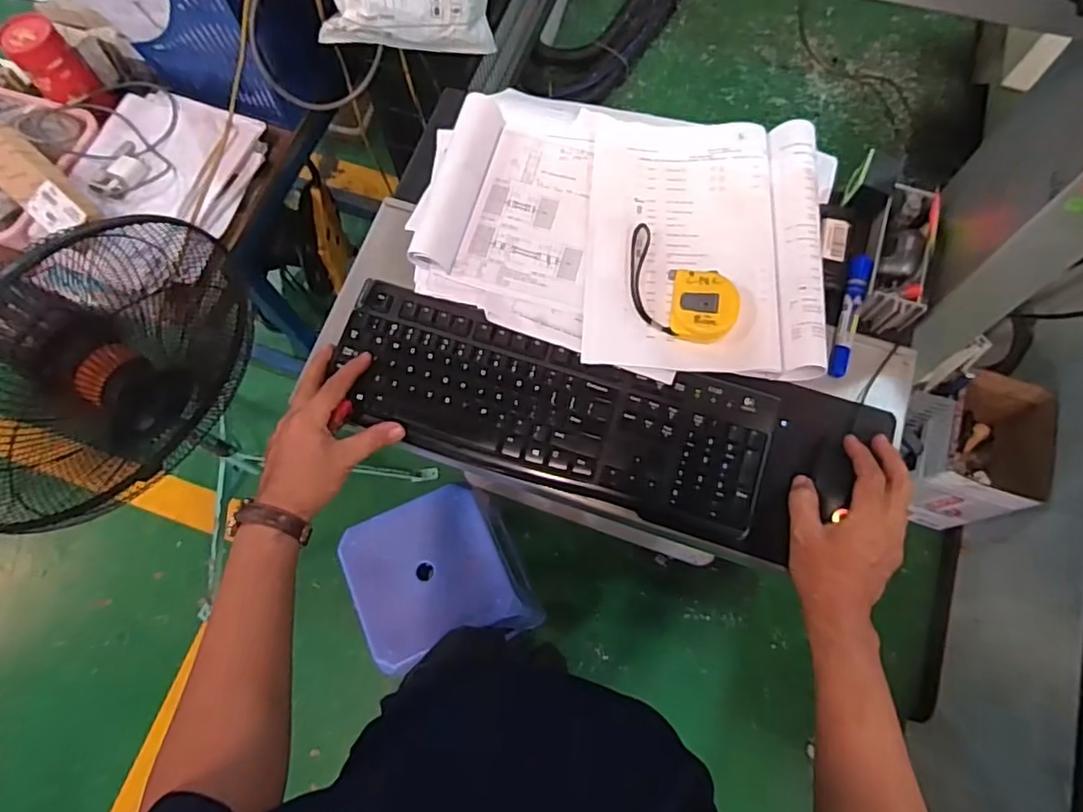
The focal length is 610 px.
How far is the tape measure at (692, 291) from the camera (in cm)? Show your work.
Edge pixels: (629, 253), (735, 324)
Real size: about 13.0 cm
Apparent size = sqrt((735 - 629)^2 + (324 - 253)^2) = 128 px
Depth = focal length * real size / apparent size = 610 * 13.0 / 128 = 62.0 cm
